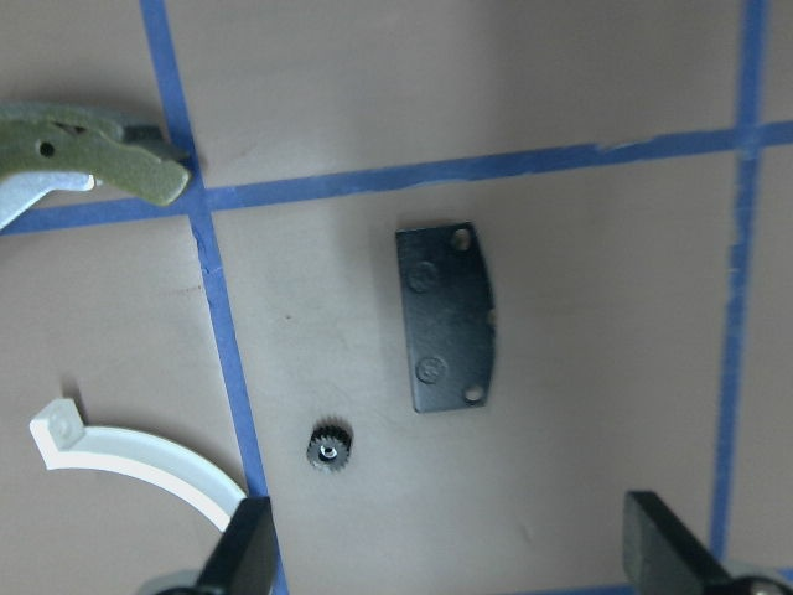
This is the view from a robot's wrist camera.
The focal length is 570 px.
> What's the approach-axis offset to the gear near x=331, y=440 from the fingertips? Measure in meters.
Roughly 0.117 m
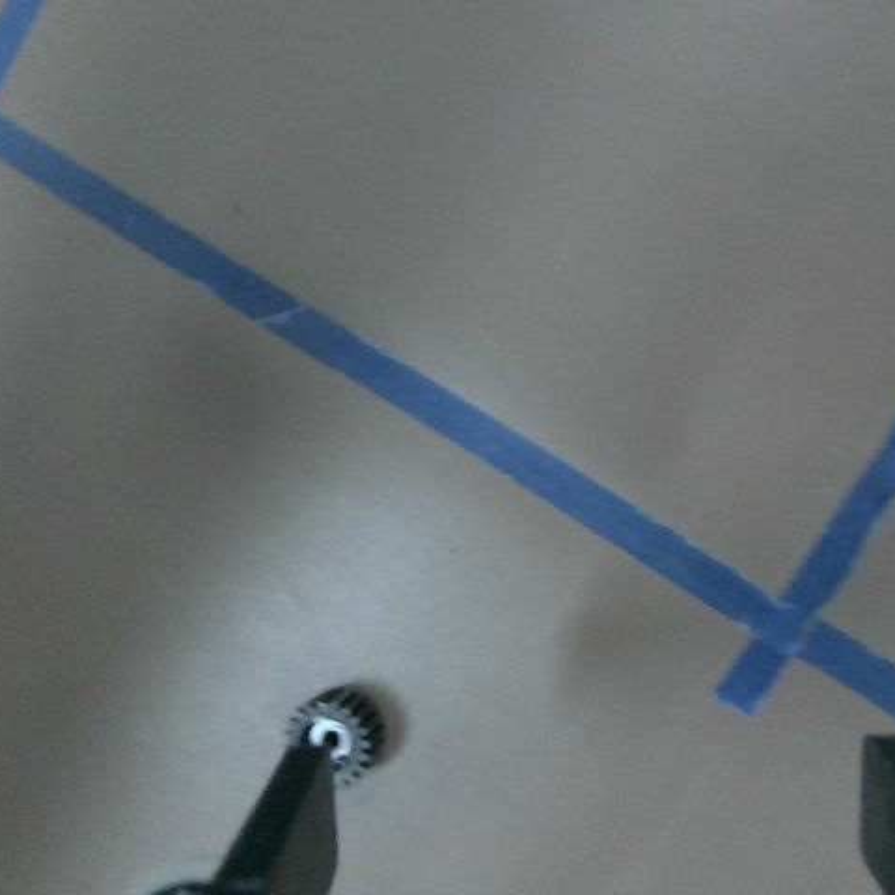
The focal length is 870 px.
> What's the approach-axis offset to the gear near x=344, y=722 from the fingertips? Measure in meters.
Roughly 0.042 m
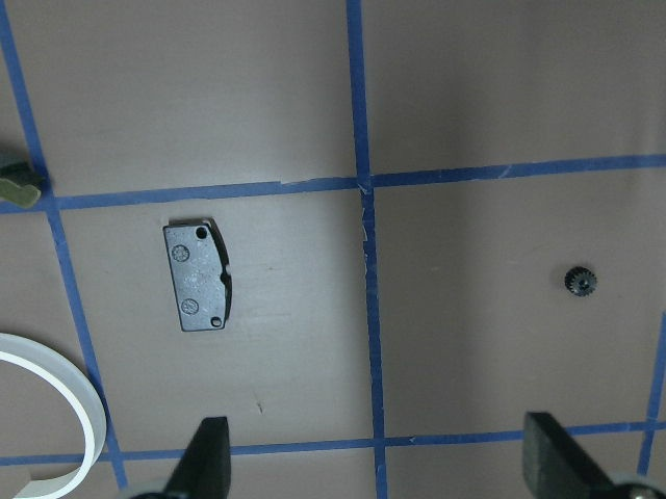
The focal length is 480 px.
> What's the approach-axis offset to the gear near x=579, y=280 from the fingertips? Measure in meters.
Roughly 0.219 m
